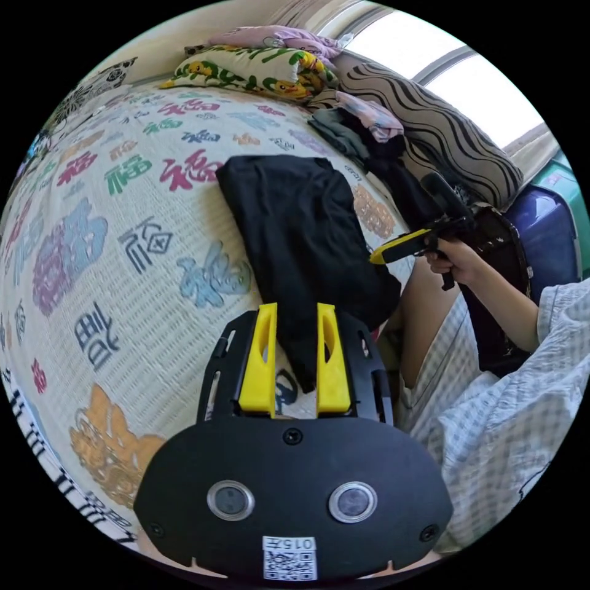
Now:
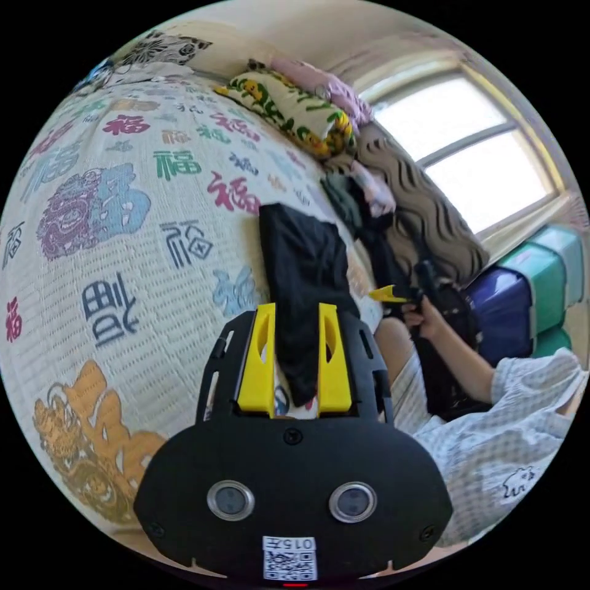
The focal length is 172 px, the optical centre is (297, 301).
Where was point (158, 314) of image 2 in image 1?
[133, 326]
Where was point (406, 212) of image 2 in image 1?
[418, 132]
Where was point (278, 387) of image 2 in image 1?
[283, 373]
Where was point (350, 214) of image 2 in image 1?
[351, 147]
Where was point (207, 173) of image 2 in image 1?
[158, 164]
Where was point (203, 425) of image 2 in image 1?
on the gripper
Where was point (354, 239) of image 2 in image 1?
[364, 173]
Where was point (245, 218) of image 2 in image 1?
[207, 189]
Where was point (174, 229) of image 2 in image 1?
[131, 236]
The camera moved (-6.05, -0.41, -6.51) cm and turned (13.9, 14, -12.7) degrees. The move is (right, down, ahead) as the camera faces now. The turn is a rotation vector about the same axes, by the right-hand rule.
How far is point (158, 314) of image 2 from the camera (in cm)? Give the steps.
Match in image 1: (133, 326)
Lens distortion: too large to triangulate
Depth by eye ≈ 14.6 cm
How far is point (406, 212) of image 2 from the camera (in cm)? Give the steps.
Match in image 1: (418, 132)
Lens distortion: too large to triangulate
Depth by eye ≈ 76.6 cm
